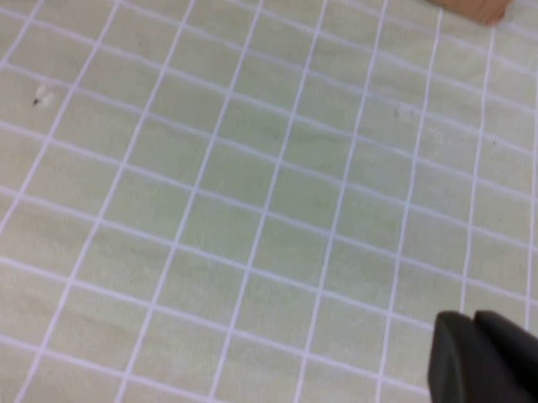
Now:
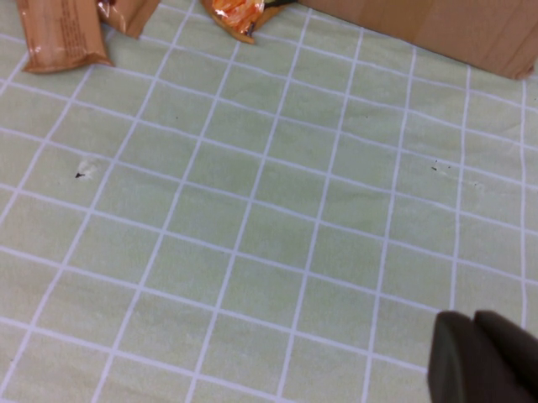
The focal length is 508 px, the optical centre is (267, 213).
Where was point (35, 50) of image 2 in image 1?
out of view
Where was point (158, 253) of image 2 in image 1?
[117, 186]
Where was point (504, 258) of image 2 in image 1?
[454, 205]
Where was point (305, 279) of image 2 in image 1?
[263, 218]
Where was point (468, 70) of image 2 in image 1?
[440, 12]
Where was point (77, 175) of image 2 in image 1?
[35, 101]
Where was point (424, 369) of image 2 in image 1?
[368, 306]
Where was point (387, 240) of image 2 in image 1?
[344, 183]
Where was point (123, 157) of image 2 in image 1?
[82, 84]
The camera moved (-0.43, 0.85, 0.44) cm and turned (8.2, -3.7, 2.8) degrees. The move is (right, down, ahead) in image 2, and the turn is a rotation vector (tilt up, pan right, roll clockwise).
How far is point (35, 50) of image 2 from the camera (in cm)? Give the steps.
Match in image 1: out of view, so can't triangulate
Estimated depth ≈ 37.5 cm
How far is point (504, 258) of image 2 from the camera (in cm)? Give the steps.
Match in image 1: (454, 205)
Lens distortion: small
Corrected for the turn = (454, 205) rotated by (-8.2, 3.7, -2.8) degrees = (495, 269)
Parallax in y = 269 - 258 = 11 px
Pixels from centre = 269 - 213 = 56 px
Depth = (focal length · move down - pixels from centre · move ahead) / parallax = (508 · 0.85 - 56 · 0.44) / 11 = (431.8 - 24.64) / 11 = 407.16 / 11 = 37.0 cm
